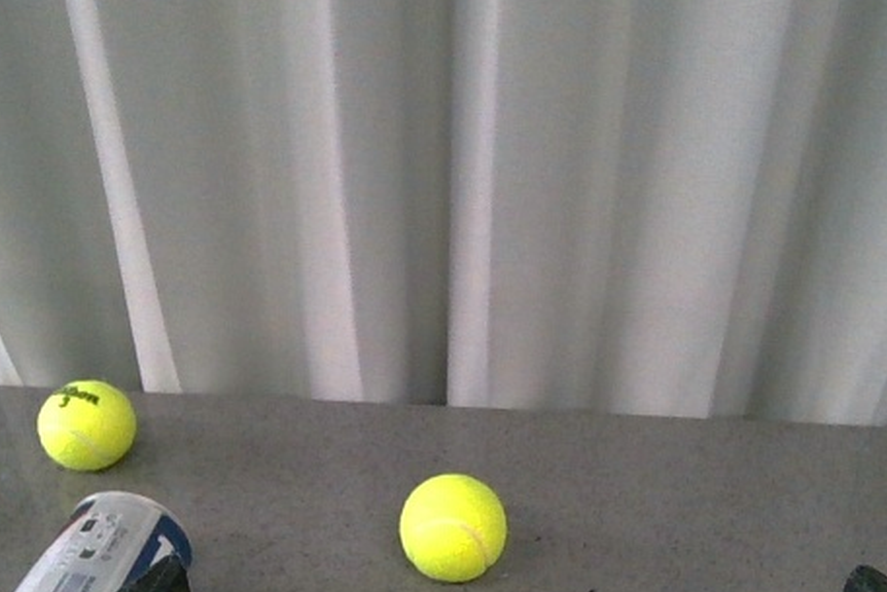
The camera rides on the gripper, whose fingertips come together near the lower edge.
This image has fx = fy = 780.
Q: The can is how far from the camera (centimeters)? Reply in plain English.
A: The depth of the can is 42.2 centimeters.
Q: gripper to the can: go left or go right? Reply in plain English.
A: Compared with the jaws, the can is off to the left.
